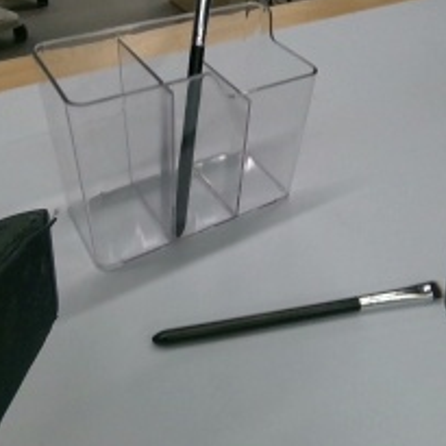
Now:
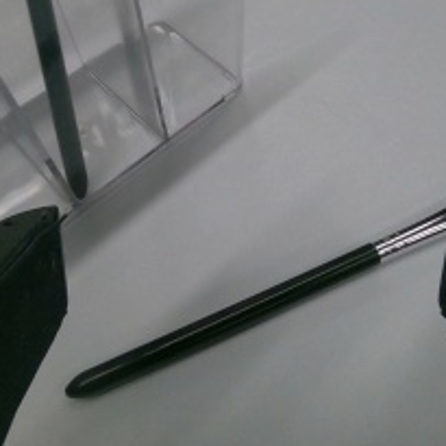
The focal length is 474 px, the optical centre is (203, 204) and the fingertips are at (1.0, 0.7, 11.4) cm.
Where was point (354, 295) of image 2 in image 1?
[340, 325]
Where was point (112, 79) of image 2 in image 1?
[210, 174]
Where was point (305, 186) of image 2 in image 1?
[319, 259]
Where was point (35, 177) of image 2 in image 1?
[148, 221]
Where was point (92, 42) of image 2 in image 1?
[213, 146]
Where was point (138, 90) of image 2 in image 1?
[227, 183]
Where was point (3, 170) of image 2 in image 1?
[129, 213]
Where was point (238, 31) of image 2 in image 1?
[291, 163]
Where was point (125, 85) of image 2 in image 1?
[219, 179]
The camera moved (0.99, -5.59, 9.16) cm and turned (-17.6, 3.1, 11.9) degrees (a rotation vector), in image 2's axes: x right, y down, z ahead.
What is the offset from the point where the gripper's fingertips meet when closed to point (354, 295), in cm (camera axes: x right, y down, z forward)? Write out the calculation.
Match in image 1: (340, 325)
Lens distortion: small
With the camera's turn undone = (340, 325) rotated by (17.6, -3.1, -11.9) degrees = (316, 150)
Disparity in y = 150 - 295 = -145 px
Pixels from centre = 150 - 204 = -54 px
Depth = (focal length * move down - pixels from centre * move ahead) / disparity = (474 * (-5.59) - (-54) * 9.16) / (-145) = (-2649.66 - (-494.64)) / (-145) = -2155.02 / (-145) = 14.9 cm
Right of the camera = (x - centre x) * depth / focal length = (354 - 203) * 14.9 / 474 = 4.7 cm
Down from the camera = (y - centre y) * depth / focal length = (295 - 204) * 14.9 / 474 = 2.9 cm
From the fingertips = (right, down, depth) - fingertips = (4.7, 2.9, 14.9) - (1.0, 0.7, 11.4) = (3.7, 2.2, 3.5) cm
Would closing now pinch that exact spot? no
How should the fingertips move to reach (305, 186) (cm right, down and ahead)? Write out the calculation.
Match in image 1: (319, 259)
Lens distortion: small
With the camera's turn undone = (319, 259) rotated by (17.6, -3.1, -11.9) degrees = (288, 90)
Disparity in y = 90 - 186 = -96 px
Pixels from centre = 90 - 204 = -114 px
Depth = (focal length * move down - pixels from centre * move ahead) / disparity = (474 * (-5.59) - (-114) * 9.16) / (-96) = (-2649.66 - (-1044.24)) / (-96) = -1605.42 / (-96) = 16.7 cm
Right of the camera = (x - centre x) * depth / focal length = (305 - 203) * 16.7 / 474 = 3.6 cm
Down from the camera = (y - centre y) * depth / focal length = (186 - 204) * 16.7 / 474 = -0.6 cm
From the fingertips = (right, down, depth) - fingertips = (3.6, -0.6, 16.7) - (1.0, 0.7, 11.4) = (2.6, -1.3, 5.3) cm
Would closing now pinch that exact spot? no
